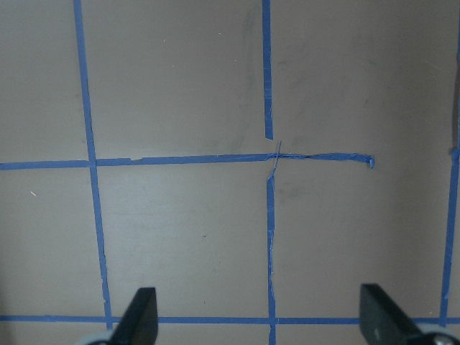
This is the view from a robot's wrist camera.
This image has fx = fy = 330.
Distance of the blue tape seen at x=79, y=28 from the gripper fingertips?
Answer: I'd put it at 426 millimetres.
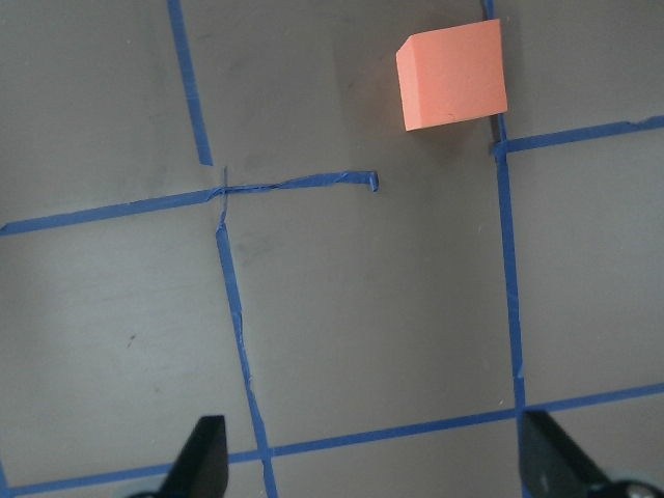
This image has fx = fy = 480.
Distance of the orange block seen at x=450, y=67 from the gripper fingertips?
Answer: I'd put it at 253 millimetres.
